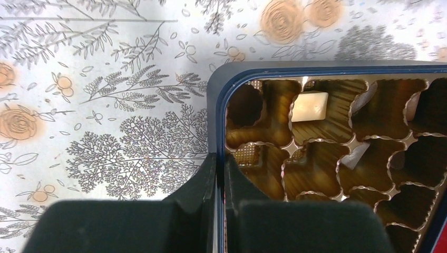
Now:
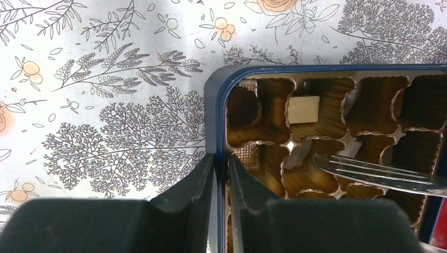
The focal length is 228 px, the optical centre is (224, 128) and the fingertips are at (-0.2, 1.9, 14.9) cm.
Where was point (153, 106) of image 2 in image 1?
[168, 120]
